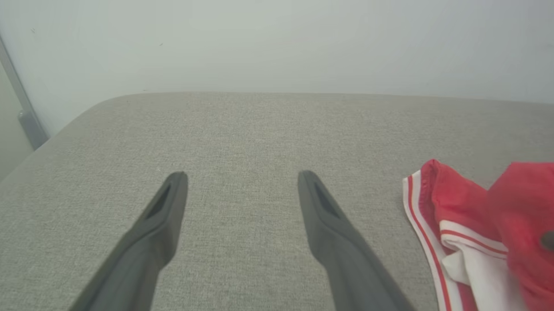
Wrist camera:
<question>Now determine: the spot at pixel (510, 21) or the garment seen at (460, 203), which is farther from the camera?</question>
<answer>the spot at pixel (510, 21)</answer>
